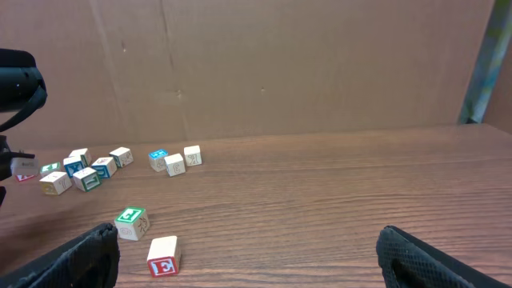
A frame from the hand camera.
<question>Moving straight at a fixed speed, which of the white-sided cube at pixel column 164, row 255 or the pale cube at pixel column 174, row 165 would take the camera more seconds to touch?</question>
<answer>the pale cube</answer>
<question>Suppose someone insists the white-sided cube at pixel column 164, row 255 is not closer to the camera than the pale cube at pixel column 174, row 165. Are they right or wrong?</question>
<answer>wrong</answer>
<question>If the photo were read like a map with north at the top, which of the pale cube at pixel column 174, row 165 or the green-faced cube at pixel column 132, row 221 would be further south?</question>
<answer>the green-faced cube</answer>
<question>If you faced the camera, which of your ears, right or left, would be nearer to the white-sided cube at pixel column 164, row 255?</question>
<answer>right</answer>
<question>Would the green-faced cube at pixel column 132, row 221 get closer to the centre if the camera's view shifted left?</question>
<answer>yes</answer>
